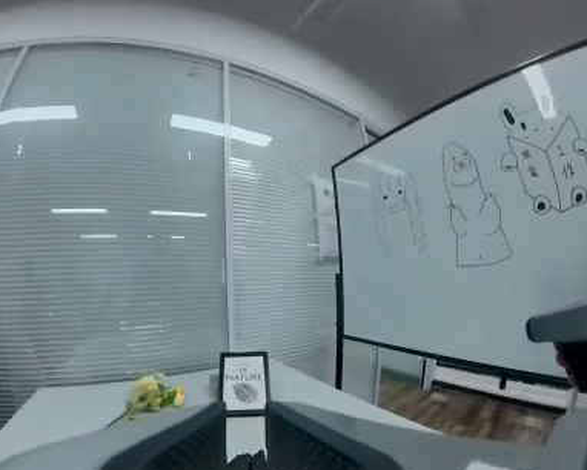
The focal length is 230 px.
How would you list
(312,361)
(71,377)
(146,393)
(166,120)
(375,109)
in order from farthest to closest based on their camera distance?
(375,109) → (312,361) → (166,120) → (71,377) → (146,393)

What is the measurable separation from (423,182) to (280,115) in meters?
0.933

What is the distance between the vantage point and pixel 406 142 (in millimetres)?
948

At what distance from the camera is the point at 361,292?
3.505 ft

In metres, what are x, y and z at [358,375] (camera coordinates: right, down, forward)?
(0.478, 0.915, 1.377)

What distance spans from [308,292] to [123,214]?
97.2 cm

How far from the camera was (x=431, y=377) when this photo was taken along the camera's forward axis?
6.871ft

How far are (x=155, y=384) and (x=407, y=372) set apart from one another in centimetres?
272.9

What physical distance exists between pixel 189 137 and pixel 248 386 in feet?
3.553

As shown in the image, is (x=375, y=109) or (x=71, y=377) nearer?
(x=71, y=377)

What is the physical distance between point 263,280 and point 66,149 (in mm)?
1061

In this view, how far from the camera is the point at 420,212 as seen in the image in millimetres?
877

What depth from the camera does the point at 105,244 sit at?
0.709 meters

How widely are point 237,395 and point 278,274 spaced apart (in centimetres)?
67.8

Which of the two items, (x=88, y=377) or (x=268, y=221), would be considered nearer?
(x=88, y=377)

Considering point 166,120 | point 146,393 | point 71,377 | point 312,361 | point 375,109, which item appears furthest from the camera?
point 375,109

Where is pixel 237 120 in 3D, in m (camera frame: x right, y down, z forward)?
(-0.279, -0.629, 1.217)

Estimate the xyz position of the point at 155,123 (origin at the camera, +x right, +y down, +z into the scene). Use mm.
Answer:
(-600, -548, 943)

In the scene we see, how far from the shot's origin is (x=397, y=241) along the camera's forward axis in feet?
3.117

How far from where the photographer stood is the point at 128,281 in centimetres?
72.8

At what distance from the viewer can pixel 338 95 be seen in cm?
186.8

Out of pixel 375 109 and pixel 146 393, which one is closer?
pixel 146 393

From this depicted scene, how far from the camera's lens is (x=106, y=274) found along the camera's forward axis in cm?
68.6
